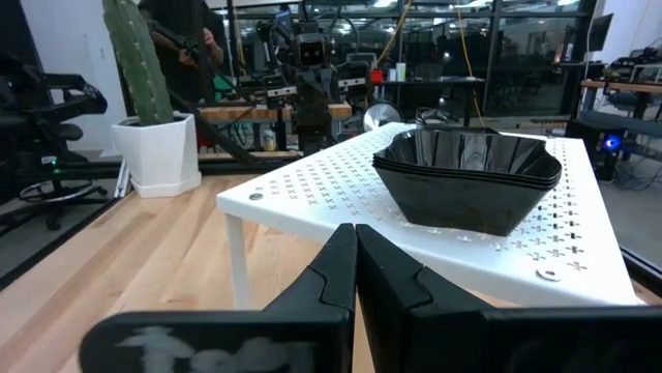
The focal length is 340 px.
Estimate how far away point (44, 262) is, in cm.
42.7
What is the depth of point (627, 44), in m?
3.283
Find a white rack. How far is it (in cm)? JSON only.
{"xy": [550, 265], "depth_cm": 15.1}
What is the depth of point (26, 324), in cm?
32.8
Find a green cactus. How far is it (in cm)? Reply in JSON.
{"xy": [122, 19], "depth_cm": 56.5}
